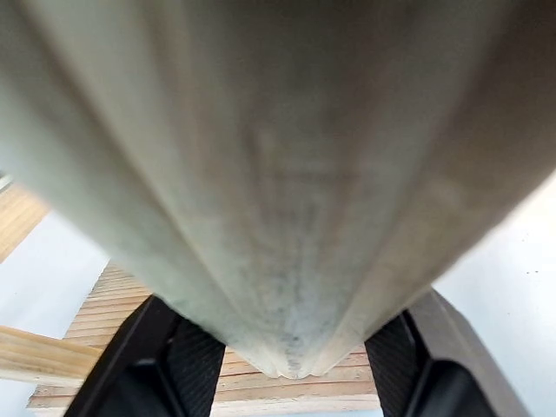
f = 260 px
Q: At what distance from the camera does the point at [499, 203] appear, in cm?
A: 4.8 cm from the camera.
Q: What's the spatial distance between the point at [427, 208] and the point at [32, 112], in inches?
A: Around 2.5 in, point to point.
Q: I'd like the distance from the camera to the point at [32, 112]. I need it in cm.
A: Depth: 3.9 cm.
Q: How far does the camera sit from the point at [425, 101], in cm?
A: Its depth is about 3.8 cm.
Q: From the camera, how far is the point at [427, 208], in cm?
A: It's 4.6 cm away.
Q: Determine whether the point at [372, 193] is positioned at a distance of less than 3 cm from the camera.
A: nope
